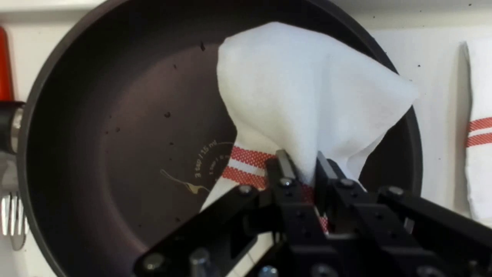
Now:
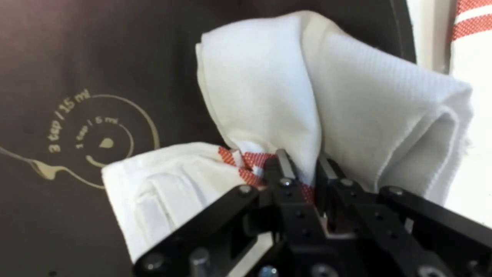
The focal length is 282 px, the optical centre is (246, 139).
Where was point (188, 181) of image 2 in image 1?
hidden
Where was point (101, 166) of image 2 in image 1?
hidden
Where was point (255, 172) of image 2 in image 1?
hidden
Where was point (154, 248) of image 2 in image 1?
on the gripper
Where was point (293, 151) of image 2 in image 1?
moved
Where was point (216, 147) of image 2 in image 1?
hidden
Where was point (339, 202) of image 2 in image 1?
on the gripper
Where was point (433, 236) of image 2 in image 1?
on the gripper
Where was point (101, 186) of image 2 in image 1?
hidden
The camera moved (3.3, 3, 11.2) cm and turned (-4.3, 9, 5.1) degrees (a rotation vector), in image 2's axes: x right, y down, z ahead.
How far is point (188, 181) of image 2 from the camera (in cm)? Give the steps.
Same point in image 1: hidden, so can't triangulate
Estimated depth ≈ 15.8 cm
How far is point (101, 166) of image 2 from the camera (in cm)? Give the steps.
Same point in image 1: hidden, so can't triangulate
Estimated depth ≈ 16.8 cm
